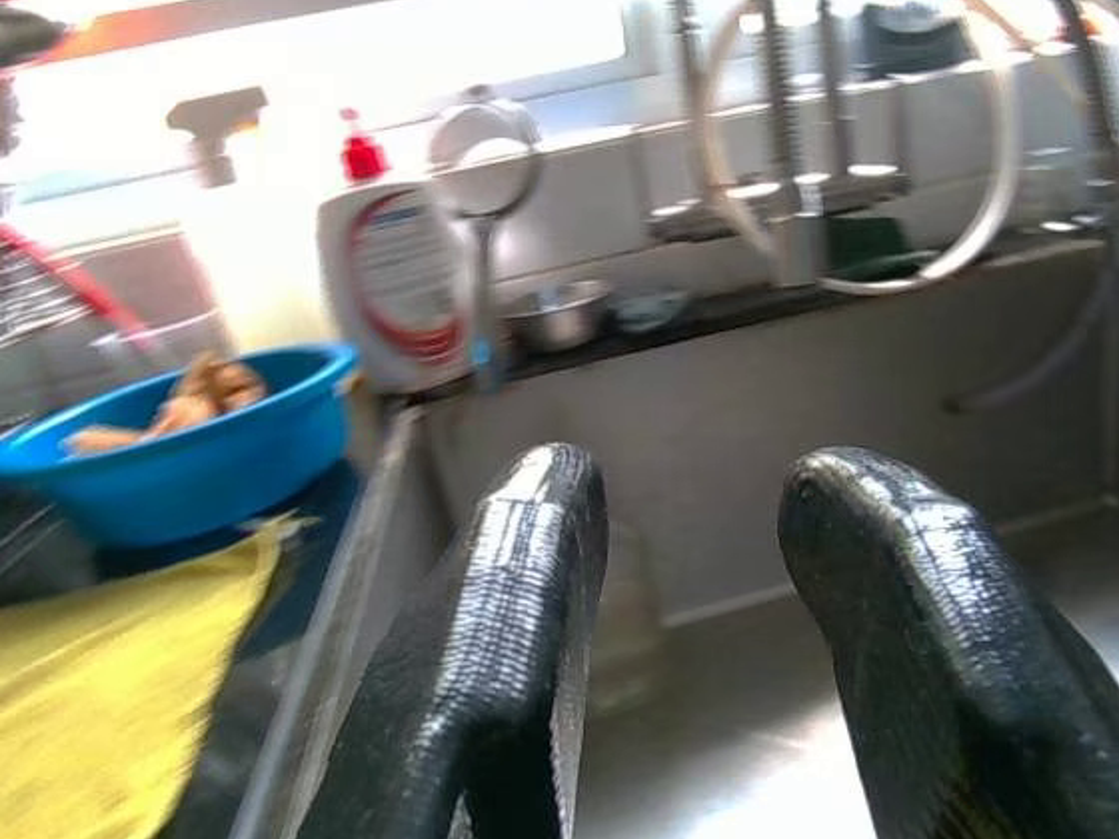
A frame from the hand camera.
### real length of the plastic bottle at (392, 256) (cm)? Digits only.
16.0

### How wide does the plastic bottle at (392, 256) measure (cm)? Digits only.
8.7

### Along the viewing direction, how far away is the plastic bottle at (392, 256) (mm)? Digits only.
505

